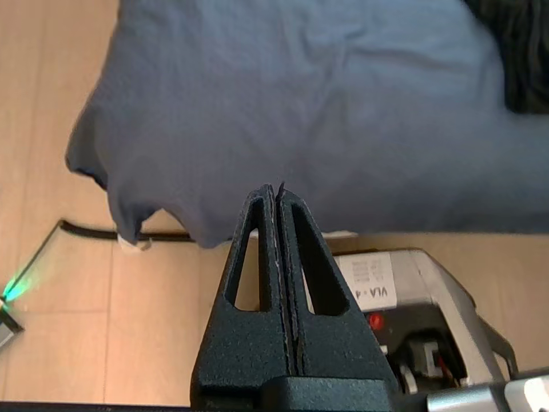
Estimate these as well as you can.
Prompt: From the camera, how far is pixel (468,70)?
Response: It's 398 millimetres away.

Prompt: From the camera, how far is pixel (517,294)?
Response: It's 1028 millimetres away.

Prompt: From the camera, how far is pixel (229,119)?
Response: It's 353 millimetres away.

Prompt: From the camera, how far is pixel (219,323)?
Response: It's 78 millimetres away.

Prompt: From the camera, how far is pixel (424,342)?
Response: It's 740 millimetres away.

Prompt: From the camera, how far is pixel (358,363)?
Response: It's 75 millimetres away.

